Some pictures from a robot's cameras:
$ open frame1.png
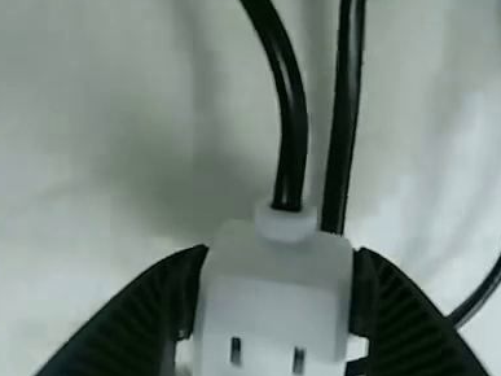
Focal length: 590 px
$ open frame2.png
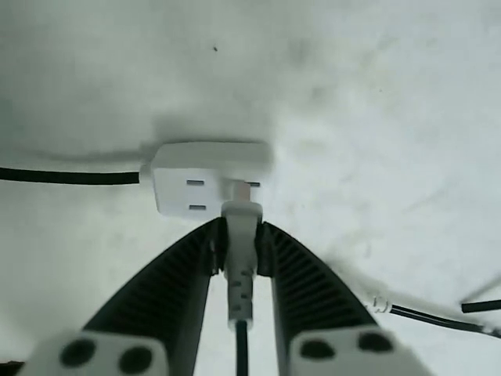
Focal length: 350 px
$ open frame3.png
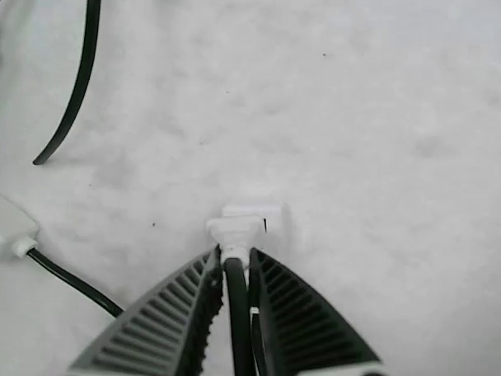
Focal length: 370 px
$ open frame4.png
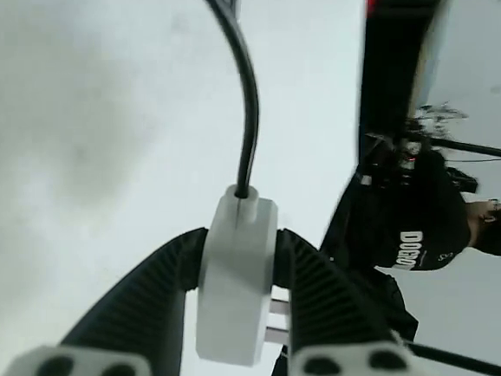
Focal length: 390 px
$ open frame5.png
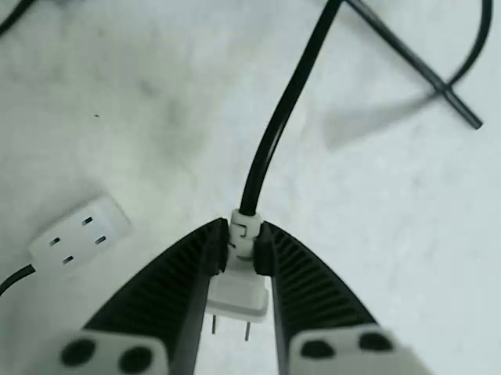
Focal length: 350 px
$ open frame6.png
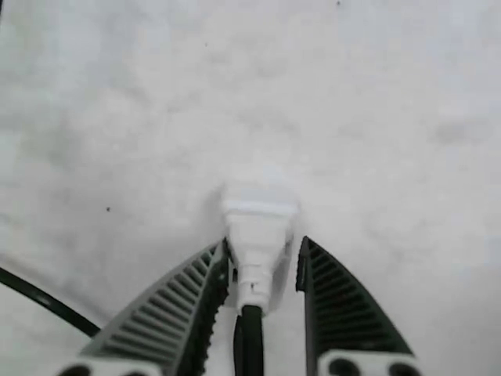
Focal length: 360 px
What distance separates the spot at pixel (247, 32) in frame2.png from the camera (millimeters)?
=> 139 millimeters.
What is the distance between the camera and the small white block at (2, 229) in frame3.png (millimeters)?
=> 194 millimeters.
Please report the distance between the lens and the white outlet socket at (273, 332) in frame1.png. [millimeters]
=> 118 millimeters.
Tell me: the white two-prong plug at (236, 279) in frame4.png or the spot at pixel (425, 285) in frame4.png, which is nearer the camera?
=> The white two-prong plug at (236, 279) in frame4.png.
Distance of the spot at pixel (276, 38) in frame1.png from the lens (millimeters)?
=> 121 millimeters.
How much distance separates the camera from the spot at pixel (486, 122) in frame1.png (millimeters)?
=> 166 millimeters.
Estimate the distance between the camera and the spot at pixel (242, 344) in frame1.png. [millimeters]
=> 119 millimeters.
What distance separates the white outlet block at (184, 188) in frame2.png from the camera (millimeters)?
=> 152 millimeters.
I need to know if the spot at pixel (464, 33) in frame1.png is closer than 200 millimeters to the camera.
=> Yes.
